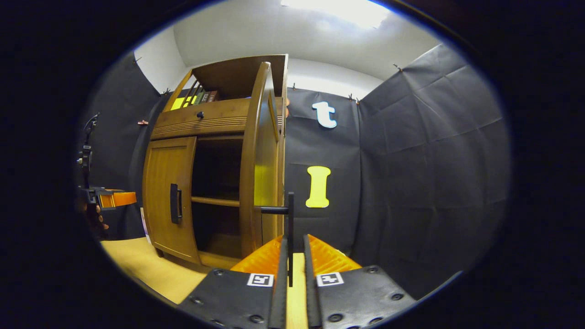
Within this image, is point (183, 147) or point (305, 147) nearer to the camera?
point (183, 147)

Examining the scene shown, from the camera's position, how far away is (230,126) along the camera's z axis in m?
0.399

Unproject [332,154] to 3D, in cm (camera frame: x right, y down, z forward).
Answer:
(28.6, -11.2, 105.4)

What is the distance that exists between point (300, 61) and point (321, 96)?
1.599 m

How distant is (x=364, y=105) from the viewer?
105.6cm

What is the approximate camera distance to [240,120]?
16.00 inches

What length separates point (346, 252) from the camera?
900 millimetres

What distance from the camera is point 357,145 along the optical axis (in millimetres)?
1083

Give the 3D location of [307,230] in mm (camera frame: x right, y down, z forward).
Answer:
(94, 492, 941)

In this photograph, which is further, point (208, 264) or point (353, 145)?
point (353, 145)

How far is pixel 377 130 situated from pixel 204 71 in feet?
3.976

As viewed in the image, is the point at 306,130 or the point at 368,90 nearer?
the point at 306,130

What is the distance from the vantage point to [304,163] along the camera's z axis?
1.032 m

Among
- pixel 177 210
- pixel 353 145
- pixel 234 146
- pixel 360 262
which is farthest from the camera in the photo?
pixel 353 145

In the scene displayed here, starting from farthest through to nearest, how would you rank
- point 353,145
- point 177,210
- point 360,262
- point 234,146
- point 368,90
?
1. point 368,90
2. point 353,145
3. point 360,262
4. point 234,146
5. point 177,210

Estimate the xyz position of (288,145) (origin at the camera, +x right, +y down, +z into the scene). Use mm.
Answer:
(-41, -188, 1044)

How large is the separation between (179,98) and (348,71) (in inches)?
104.99

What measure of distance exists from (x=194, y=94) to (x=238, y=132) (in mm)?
652

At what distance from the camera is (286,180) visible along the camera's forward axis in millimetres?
1009

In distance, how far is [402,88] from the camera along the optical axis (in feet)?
1.948

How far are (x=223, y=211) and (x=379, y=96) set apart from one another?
134.0 cm

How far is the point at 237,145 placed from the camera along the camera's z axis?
1.606 feet

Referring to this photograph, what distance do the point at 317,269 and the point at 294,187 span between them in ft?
3.072
